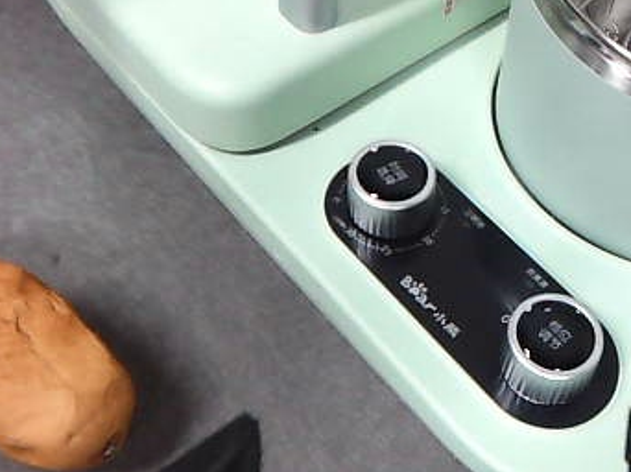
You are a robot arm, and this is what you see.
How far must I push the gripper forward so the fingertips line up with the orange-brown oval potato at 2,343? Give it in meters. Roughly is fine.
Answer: Approx. 0.16 meters.
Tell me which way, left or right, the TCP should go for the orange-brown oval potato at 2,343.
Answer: Hmm, left.
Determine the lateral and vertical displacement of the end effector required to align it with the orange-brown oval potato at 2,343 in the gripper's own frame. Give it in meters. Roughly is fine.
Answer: Move 0.15 meters left and 0.07 meters down.
